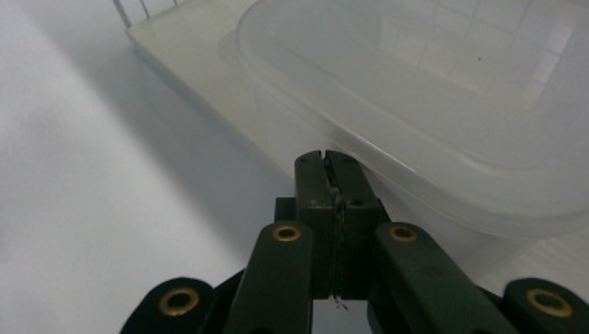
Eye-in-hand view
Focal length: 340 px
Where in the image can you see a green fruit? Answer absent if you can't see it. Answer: absent
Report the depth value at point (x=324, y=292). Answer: That's 79 millimetres.
